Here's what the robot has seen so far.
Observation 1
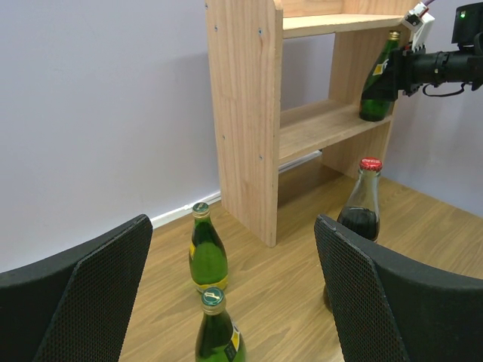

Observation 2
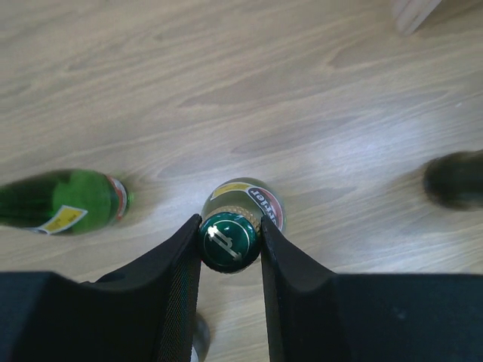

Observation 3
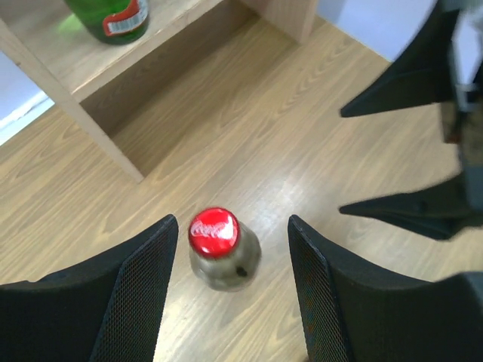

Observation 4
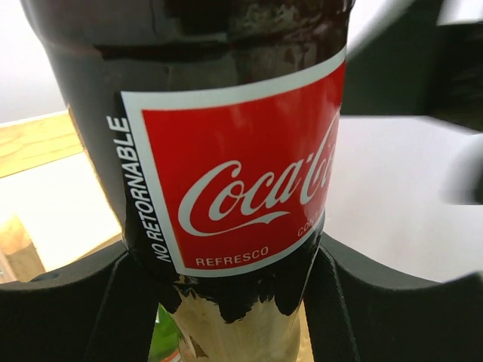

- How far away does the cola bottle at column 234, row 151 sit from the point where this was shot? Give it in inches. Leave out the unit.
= 2.2
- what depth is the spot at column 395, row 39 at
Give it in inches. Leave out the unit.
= 5.7
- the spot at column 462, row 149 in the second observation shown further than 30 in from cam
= Nope
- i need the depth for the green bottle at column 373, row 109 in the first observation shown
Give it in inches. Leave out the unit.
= 26.6
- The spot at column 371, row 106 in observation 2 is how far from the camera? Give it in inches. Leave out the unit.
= 13.6
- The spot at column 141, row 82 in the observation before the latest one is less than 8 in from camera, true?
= Nope
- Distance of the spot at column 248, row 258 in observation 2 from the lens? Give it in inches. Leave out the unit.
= 3.6
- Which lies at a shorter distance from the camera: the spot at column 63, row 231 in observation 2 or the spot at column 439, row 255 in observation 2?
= spot at column 63, row 231 in observation 2
